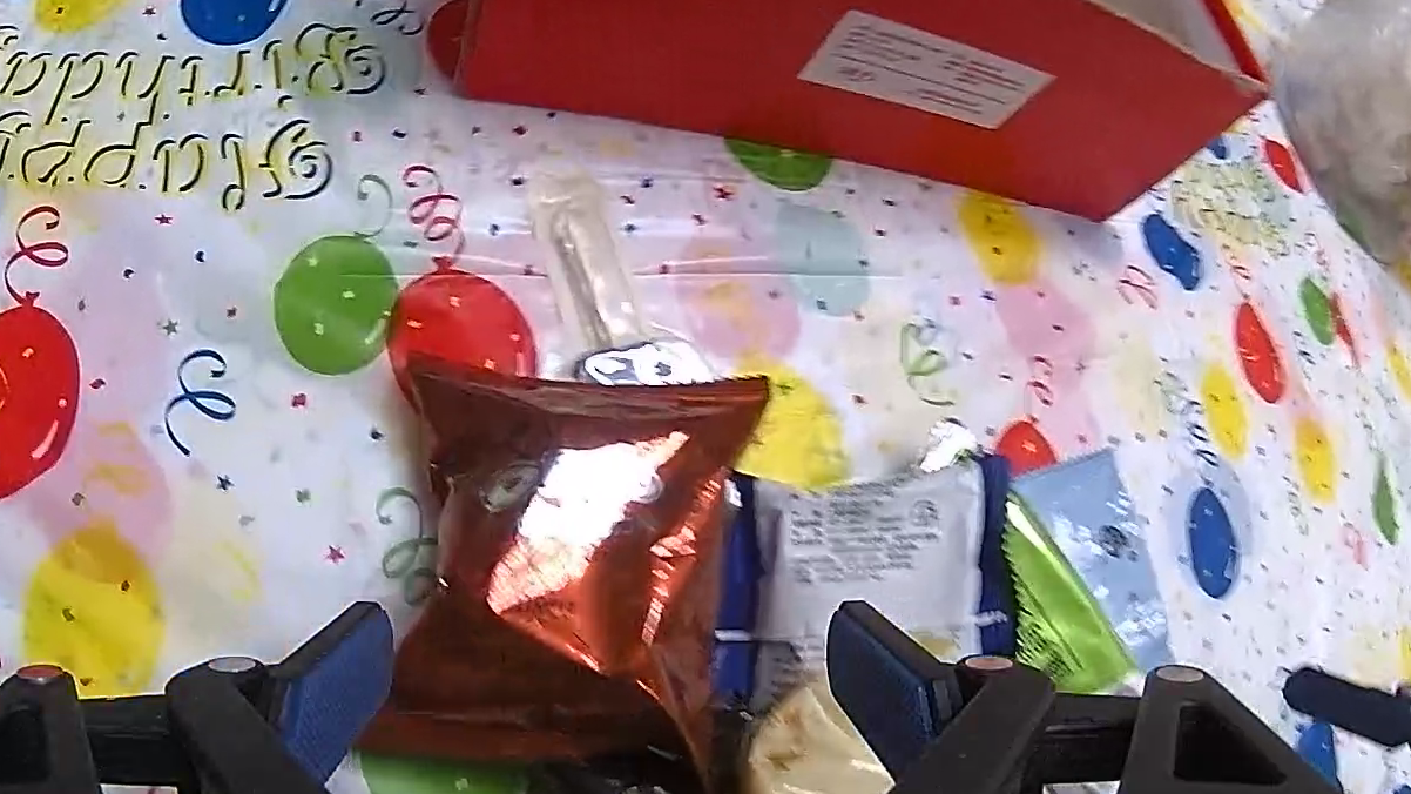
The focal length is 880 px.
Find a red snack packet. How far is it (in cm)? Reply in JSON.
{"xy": [565, 623], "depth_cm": 17.0}
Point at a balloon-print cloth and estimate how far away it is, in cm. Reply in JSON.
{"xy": [167, 183], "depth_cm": 22.8}
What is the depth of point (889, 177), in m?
0.308
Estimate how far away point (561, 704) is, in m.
0.171
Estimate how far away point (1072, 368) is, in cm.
30.1
